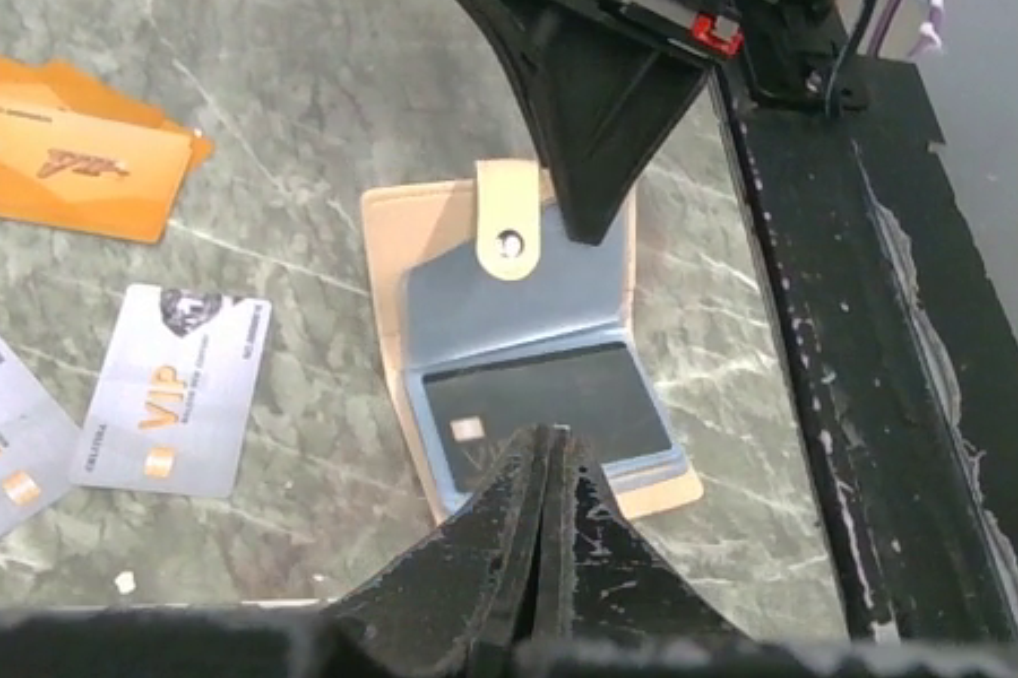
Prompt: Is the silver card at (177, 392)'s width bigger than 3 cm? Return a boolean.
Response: True

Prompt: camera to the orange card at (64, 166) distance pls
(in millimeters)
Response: In camera coordinates, the orange card at (64, 166) has a depth of 397 mm.

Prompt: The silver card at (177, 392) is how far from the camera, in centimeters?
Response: The z-distance from the camera to the silver card at (177, 392) is 35.7 cm.

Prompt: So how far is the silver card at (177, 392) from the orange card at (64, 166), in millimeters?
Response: A straight line from the silver card at (177, 392) to the orange card at (64, 166) would be 117 mm long.

